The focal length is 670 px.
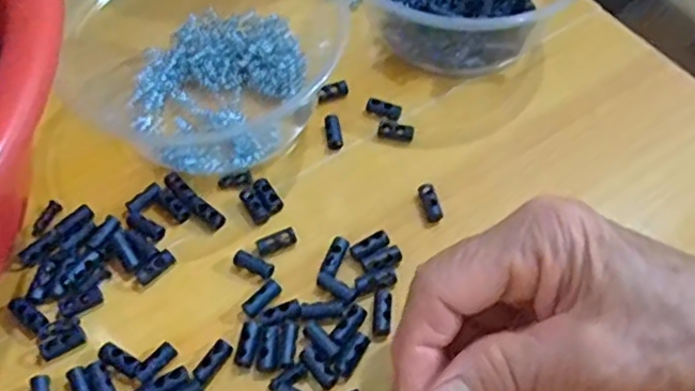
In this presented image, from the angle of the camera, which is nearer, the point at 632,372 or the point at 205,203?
the point at 632,372

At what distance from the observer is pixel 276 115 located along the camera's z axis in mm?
344

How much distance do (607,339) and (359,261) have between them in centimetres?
12.4

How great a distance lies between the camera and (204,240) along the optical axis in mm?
315

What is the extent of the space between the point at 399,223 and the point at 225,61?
134 mm

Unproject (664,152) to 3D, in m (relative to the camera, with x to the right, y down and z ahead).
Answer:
(0.168, -0.023, 0.355)

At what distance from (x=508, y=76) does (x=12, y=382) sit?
11.22 inches

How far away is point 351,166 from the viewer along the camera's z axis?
13.27 inches

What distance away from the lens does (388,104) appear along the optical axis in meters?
0.354

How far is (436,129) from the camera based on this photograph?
0.348m

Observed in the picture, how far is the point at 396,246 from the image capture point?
307mm

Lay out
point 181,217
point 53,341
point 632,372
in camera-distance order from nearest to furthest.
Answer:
point 632,372 < point 53,341 < point 181,217

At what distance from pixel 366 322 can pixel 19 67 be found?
0.165 meters

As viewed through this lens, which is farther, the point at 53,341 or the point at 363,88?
the point at 363,88

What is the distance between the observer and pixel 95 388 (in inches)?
10.72

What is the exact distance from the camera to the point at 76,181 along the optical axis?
33.3 cm

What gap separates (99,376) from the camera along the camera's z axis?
0.275 metres

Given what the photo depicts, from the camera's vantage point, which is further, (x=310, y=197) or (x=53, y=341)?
(x=310, y=197)

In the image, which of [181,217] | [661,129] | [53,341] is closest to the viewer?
[53,341]

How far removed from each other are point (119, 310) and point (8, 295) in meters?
0.051

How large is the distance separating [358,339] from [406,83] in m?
0.150

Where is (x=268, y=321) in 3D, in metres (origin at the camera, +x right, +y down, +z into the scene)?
(-0.033, 0.054, 0.286)

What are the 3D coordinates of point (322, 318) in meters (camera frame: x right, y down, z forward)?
(-0.011, 0.053, 0.288)
